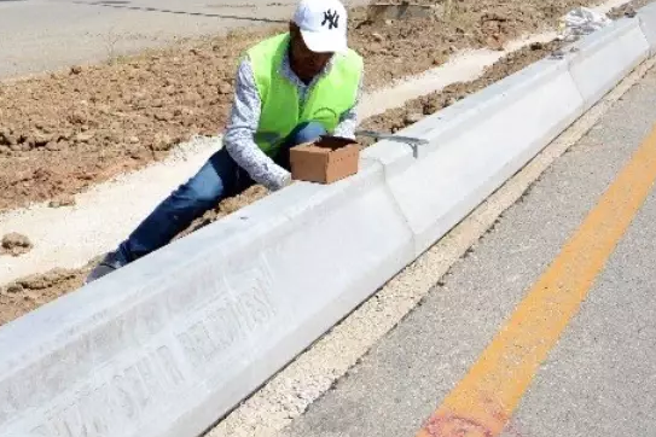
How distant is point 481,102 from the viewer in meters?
6.93

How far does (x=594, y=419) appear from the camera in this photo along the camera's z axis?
151 inches

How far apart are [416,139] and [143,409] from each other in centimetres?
277

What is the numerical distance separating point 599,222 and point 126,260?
301cm

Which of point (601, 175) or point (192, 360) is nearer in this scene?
point (192, 360)

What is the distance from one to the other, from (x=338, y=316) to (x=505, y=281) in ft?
3.74

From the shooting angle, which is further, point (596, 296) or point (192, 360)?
point (596, 296)

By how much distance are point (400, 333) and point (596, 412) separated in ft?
3.14

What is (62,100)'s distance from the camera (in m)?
9.13

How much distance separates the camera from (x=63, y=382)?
282 centimetres

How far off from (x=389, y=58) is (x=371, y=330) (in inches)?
347

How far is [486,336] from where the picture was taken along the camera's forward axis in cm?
457

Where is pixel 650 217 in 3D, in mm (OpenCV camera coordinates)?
(1977, -2, 6521)

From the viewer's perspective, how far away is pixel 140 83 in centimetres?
1003

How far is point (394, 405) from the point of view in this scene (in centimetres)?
388

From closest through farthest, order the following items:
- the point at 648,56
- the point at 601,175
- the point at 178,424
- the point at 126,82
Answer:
the point at 178,424, the point at 601,175, the point at 126,82, the point at 648,56

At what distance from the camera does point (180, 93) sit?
973cm

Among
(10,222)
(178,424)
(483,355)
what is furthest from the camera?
(10,222)

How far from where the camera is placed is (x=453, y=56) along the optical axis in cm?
1385

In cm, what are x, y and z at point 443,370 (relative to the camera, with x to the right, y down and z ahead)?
(47, 62, 421)

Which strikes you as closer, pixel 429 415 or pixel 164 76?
pixel 429 415

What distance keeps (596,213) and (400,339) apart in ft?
8.38

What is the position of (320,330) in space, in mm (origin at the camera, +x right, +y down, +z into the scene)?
(-33, 472, 4322)
